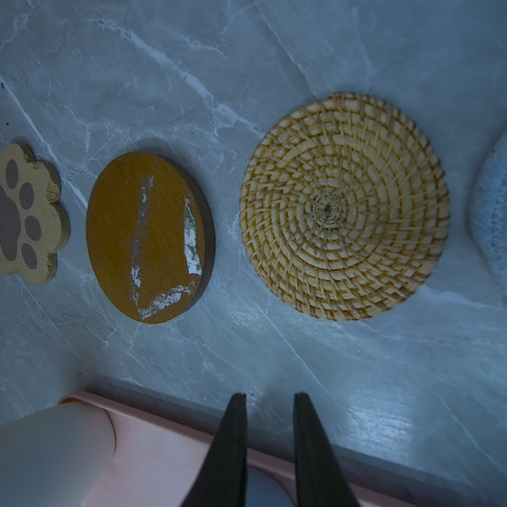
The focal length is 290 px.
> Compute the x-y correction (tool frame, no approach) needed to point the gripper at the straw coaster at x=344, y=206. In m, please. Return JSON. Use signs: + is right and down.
{"right_m": 0.037, "down_m": -0.039}
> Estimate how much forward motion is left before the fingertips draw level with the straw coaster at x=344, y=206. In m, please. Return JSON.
{"answer_m": 0.075}
